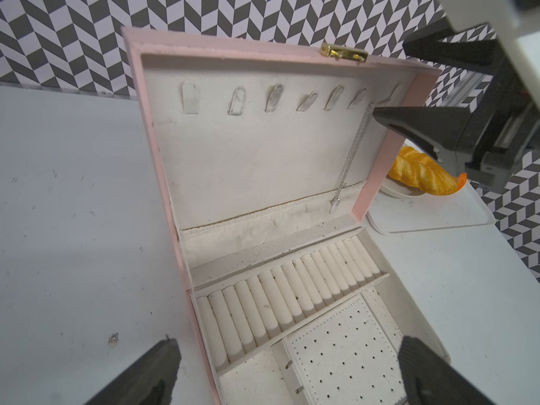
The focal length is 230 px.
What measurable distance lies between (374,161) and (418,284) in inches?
9.49

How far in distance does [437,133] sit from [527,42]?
67 mm

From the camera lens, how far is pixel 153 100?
0.126 meters

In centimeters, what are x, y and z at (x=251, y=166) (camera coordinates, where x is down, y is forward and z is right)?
(-2.7, 19.1, -1.5)

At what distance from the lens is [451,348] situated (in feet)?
1.073

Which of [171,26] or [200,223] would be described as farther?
[171,26]

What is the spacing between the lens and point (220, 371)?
0.188m

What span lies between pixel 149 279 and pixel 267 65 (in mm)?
252

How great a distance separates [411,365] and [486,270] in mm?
537

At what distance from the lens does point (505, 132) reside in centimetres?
12.8

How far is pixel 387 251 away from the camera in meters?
0.400

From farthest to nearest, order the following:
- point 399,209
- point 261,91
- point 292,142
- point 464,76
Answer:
1. point 464,76
2. point 399,209
3. point 292,142
4. point 261,91

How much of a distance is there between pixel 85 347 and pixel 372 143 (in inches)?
14.01

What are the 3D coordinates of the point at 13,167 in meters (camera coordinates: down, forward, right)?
(-0.042, 0.305, -0.336)

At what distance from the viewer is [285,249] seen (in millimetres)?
269

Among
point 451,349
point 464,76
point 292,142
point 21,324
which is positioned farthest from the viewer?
point 464,76

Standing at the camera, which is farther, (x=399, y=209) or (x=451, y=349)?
(x=399, y=209)

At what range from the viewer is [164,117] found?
13.4cm

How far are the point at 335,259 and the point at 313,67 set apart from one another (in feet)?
0.683

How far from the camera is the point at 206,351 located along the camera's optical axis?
19.4 centimetres

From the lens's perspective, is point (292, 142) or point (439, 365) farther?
point (292, 142)

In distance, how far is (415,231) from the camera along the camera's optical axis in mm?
451

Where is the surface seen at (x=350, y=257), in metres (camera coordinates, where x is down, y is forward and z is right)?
(0.068, 0.292, 0.106)
